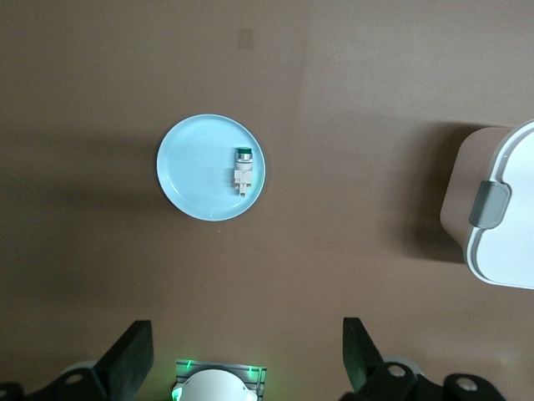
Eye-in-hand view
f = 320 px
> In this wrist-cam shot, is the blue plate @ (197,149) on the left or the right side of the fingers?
Left.
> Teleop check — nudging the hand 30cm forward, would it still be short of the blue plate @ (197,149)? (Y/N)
Y.
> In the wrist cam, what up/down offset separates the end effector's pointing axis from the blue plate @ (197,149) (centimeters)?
Up: 12.0cm.
